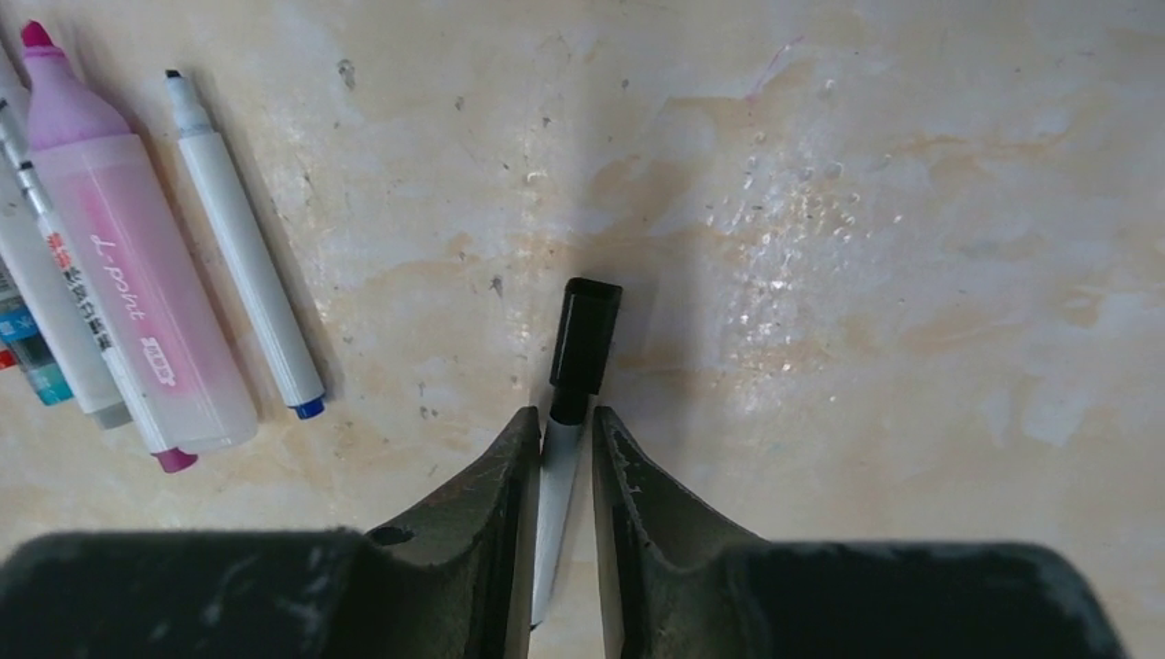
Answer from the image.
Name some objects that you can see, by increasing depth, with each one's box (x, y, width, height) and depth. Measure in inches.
1. pink highlighter: [22, 22, 235, 430], 5.1 in
2. white felt-tip pen: [166, 70, 158, 349], 5.2 in
3. white felt-tip pen: [530, 277, 92, 349], 5.2 in
4. white felt-tip pen: [0, 48, 131, 382], 5.7 in
5. teal marker: [0, 262, 73, 143], 6.1 in

